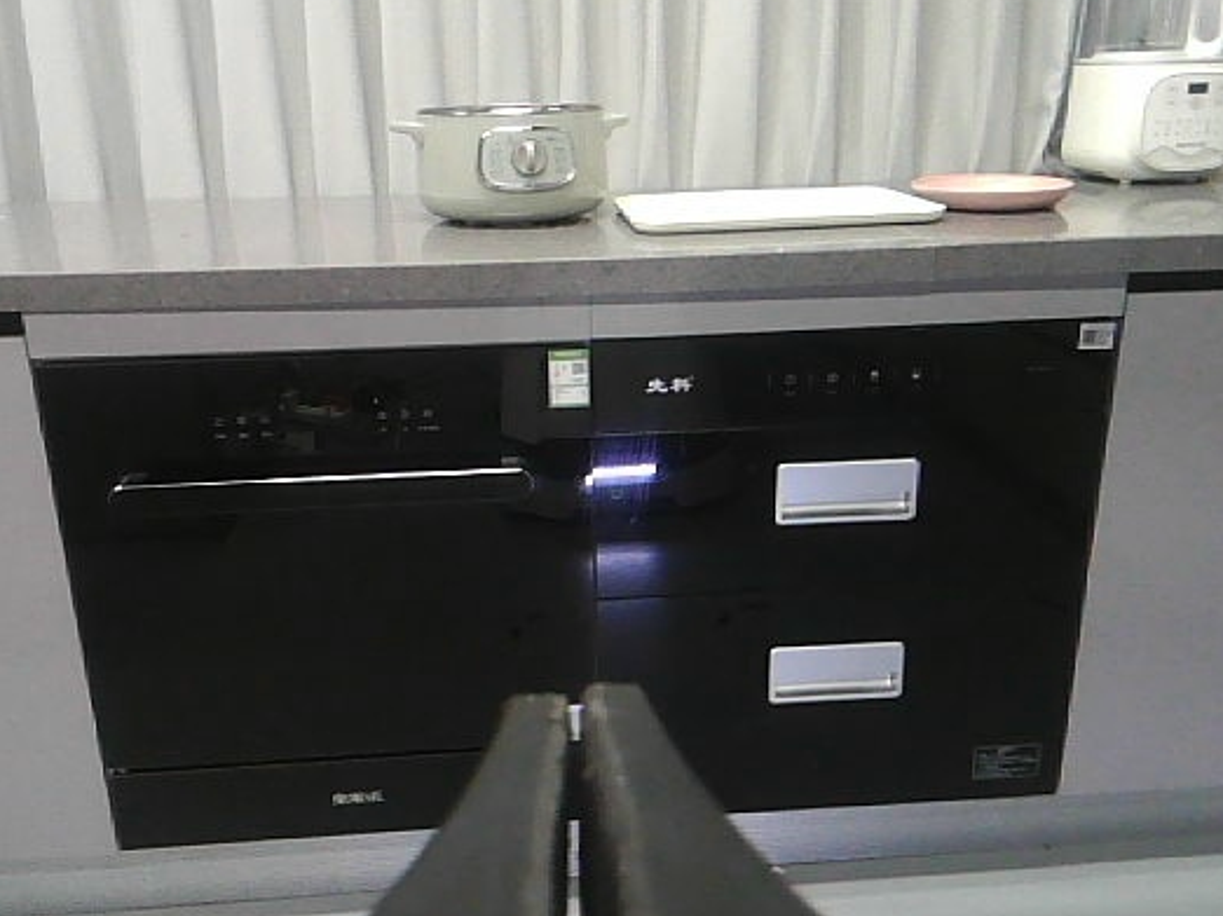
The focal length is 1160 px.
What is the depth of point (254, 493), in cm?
122.6
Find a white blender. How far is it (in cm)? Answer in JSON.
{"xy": [1151, 92], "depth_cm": 158.6}
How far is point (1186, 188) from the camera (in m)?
1.595
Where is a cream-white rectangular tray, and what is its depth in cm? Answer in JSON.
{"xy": [818, 207], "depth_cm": 147.4}
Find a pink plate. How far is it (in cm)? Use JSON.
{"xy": [1010, 195], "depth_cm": 141.5}
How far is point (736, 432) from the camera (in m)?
1.267
